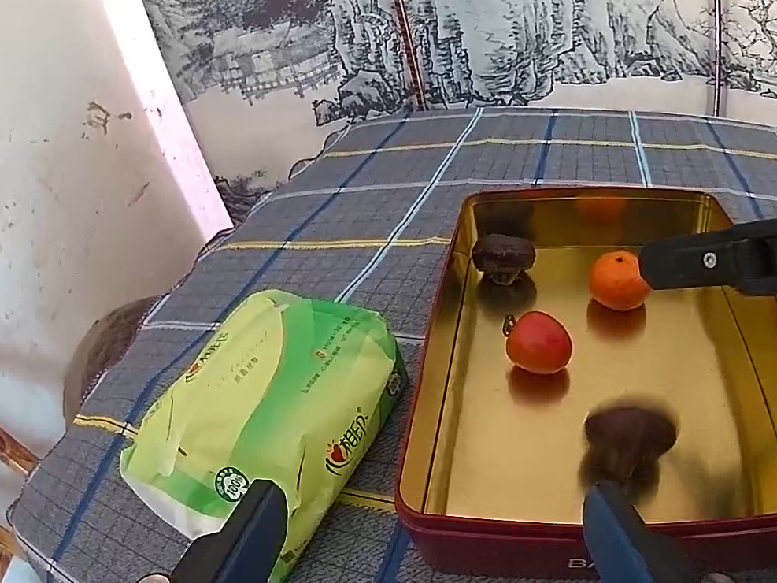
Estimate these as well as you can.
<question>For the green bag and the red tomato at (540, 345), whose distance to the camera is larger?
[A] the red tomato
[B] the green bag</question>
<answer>A</answer>
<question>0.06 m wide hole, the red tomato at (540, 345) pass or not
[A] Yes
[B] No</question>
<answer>A</answer>
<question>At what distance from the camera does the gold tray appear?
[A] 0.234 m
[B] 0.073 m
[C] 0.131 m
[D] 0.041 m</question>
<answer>A</answer>
